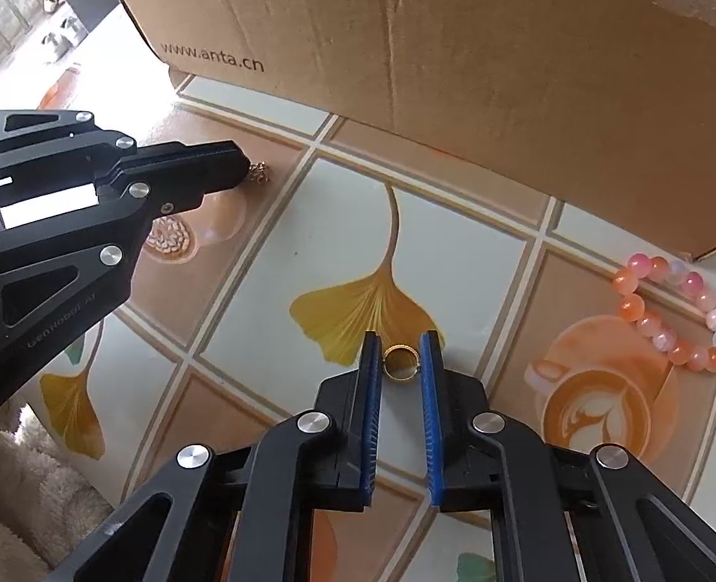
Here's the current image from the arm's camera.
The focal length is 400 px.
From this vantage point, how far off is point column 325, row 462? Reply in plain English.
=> About 7.7 cm.
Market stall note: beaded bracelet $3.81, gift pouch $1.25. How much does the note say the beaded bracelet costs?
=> The note lists the beaded bracelet at $3.81.
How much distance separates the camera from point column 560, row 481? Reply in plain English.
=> About 6.5 cm.
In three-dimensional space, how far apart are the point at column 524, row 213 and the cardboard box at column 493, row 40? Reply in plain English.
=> Approximately 6.9 cm.
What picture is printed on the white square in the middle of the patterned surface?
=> It shows a yellow, fan-shaped ginkgo leaf on a long stem.
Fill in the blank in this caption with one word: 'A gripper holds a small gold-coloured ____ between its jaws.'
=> Ring
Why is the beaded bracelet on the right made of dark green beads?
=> The beads aren't dark green; they are shades of pink, orange and white.
